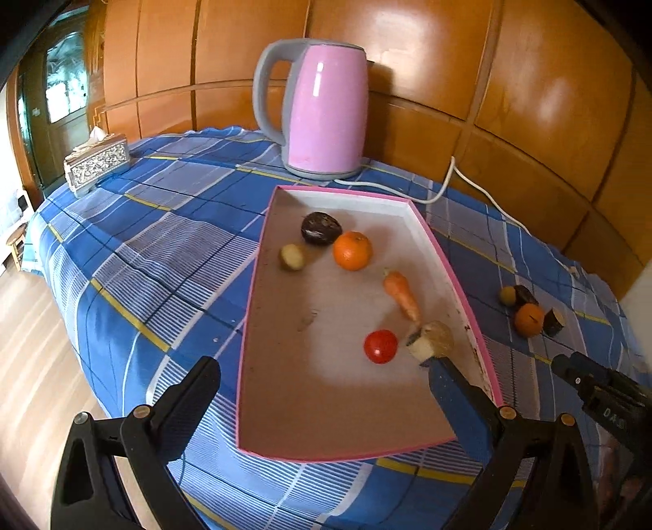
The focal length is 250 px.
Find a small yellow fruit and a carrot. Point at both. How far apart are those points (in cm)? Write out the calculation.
Small yellow fruit: at (293, 258), depth ≈ 22.5 cm
Carrot: at (397, 285), depth ≈ 22.1 cm
Gap across the image ≈ 9.8 cm
Depth gap = 22.5 - 22.1 = 0.4 cm
Distance = √(gap across the image² + depth gap²) = √(9.8² + 0.4²) = 9.8 cm
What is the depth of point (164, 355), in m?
0.164
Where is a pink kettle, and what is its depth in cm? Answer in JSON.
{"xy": [320, 140], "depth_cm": 34.0}
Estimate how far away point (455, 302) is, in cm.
21.5
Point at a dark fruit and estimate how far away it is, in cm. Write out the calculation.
Position in the image: (320, 228)
Edges: (306, 242), (332, 216)
Size in the image = √((332 - 306)² + (242 - 216)²) = 37 px
True size ≈ 4.0 cm
Depth = focal length × true size / size in the image = 250 × 4.0 / 37 = 27.0 cm
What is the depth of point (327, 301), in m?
0.220
